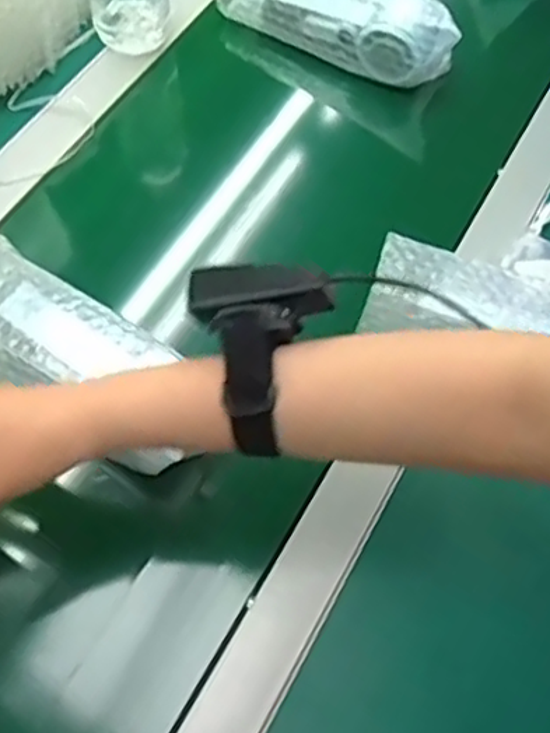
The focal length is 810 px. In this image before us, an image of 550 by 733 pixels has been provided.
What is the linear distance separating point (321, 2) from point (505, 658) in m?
0.524

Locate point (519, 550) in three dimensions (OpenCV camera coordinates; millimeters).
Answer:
(165, 122, 551)

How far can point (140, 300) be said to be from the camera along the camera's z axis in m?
0.994

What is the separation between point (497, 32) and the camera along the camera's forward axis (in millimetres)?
817

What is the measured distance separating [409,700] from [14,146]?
0.497m

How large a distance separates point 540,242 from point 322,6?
274mm

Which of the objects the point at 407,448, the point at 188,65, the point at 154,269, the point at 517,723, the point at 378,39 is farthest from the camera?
the point at 154,269

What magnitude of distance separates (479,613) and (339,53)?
45.5 cm

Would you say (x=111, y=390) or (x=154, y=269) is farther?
(x=154, y=269)

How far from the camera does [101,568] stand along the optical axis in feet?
2.066

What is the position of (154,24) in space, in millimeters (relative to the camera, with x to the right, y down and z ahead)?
(-103, -293, 678)

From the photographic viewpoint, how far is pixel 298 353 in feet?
1.252

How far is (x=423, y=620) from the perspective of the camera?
1.858 feet

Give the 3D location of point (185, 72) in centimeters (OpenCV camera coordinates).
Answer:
(-8.5, -28.0, 75.5)

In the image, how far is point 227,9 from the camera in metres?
0.689

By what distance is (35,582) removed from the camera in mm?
748

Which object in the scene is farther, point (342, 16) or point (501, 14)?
point (501, 14)

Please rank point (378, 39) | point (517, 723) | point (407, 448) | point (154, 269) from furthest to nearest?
point (154, 269), point (378, 39), point (517, 723), point (407, 448)

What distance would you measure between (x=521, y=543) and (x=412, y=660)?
0.108 meters

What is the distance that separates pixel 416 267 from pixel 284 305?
15.8 cm

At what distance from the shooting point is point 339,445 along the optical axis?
0.387 meters

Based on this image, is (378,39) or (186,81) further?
(186,81)

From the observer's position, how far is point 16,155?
0.634 meters
